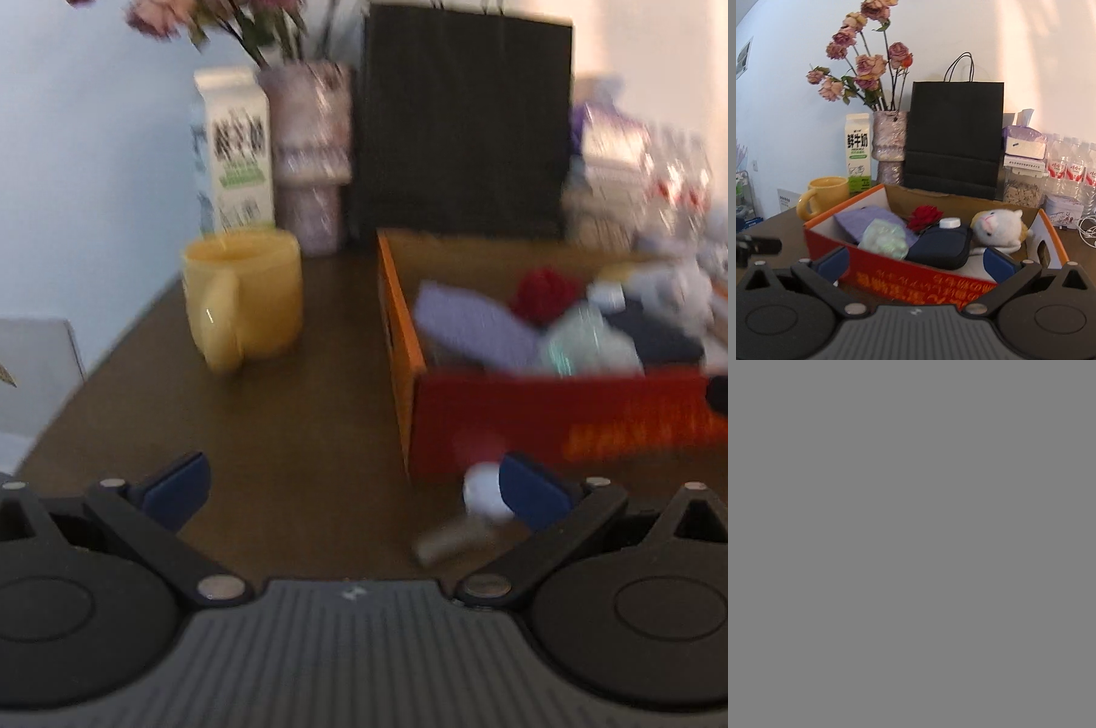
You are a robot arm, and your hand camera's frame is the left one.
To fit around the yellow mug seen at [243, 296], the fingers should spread 9.4 centimetres.
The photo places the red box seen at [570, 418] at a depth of 21.7 centimetres.
